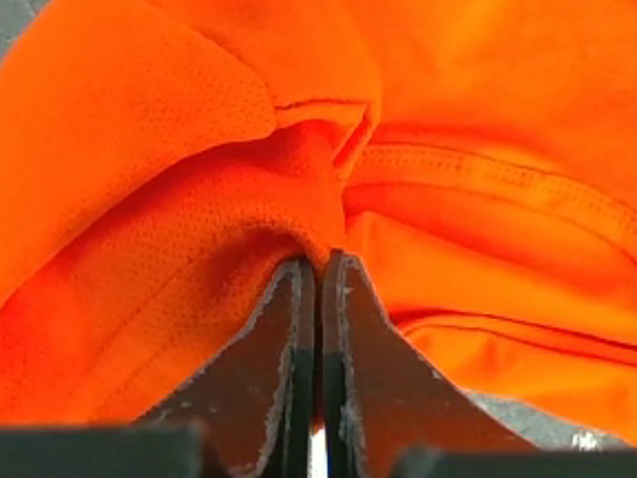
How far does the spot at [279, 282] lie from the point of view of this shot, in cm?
12.6
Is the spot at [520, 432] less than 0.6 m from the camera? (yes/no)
yes
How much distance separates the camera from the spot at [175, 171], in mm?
170
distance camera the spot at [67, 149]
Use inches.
6.8
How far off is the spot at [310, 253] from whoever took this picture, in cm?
14.1
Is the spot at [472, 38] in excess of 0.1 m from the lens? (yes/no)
yes
